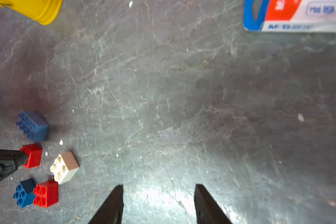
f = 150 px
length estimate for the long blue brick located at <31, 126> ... 2.8 in.
